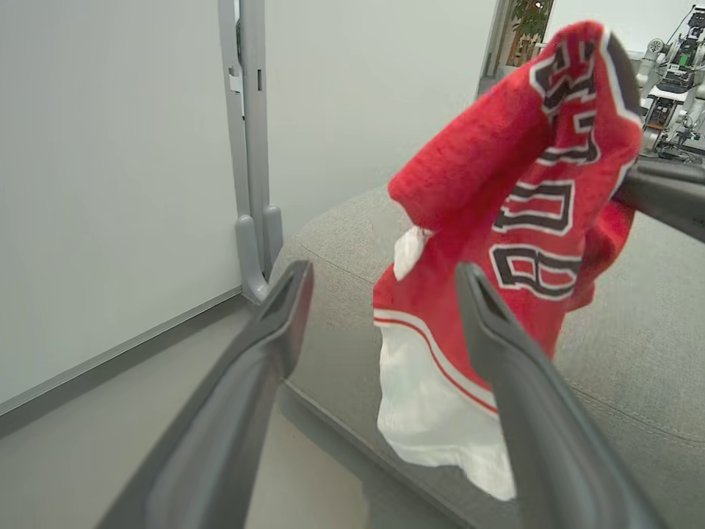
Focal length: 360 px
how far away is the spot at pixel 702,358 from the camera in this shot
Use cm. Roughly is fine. roughly 32 centimeters
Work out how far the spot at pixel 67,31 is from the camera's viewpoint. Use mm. roughly 455 millimeters
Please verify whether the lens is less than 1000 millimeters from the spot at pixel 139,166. yes
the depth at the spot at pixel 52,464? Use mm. roughly 542 millimeters
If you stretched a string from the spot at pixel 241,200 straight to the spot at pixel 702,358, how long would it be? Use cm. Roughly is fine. roughly 76 centimeters
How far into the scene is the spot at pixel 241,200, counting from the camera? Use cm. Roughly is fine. roughly 76 centimeters
